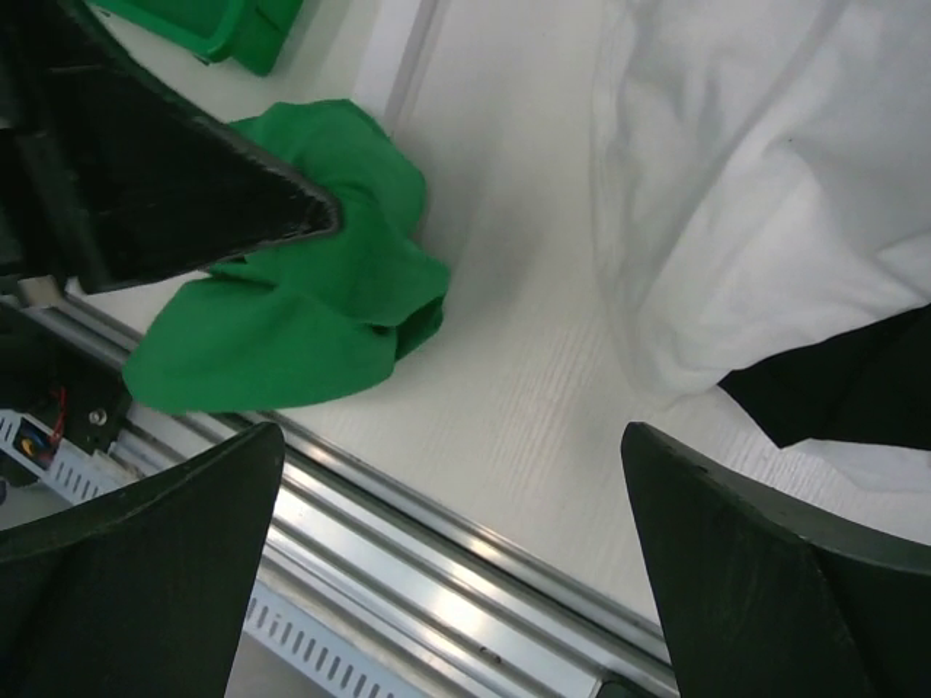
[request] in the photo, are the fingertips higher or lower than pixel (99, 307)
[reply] lower
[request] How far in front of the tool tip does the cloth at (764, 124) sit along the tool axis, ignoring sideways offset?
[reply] approximately 17.1 centimeters
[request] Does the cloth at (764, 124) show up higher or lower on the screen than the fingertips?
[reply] higher
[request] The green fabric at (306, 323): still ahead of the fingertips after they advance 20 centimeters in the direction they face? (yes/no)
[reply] no
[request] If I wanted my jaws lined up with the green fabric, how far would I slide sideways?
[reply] 6.7 centimeters to the left
